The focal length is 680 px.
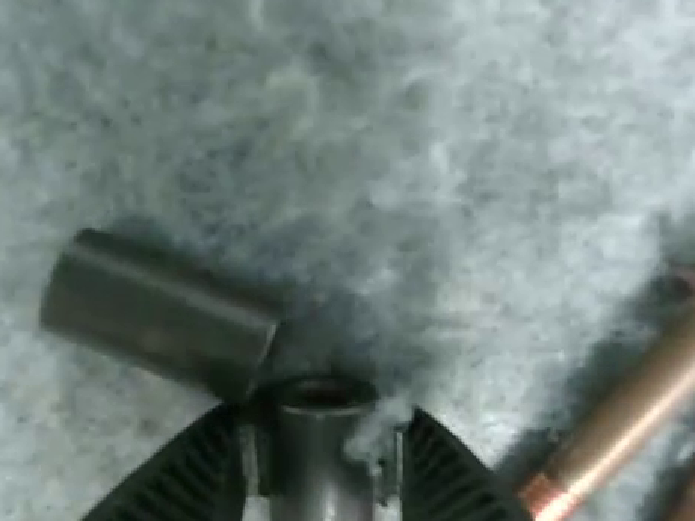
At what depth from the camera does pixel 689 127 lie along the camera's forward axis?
11.1 cm

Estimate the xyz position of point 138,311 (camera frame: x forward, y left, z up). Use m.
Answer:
(0.116, 0.036, -0.009)

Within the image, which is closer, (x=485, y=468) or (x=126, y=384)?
(x=485, y=468)

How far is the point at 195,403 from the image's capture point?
128 millimetres

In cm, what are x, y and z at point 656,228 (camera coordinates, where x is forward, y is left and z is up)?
(11.4, -5.2, 0.5)

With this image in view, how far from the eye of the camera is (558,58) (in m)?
0.11

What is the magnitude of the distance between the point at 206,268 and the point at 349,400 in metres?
0.04

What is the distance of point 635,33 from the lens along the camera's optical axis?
109mm

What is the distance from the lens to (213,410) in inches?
4.74

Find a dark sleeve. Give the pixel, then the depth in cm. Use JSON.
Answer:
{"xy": [321, 518], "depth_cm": 11.0}

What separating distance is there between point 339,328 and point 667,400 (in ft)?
0.19

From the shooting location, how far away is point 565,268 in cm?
11.7

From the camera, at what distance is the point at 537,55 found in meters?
0.11

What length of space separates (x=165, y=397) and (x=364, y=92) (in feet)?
0.22

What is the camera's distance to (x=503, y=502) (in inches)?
3.69

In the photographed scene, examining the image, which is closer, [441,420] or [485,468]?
[485,468]
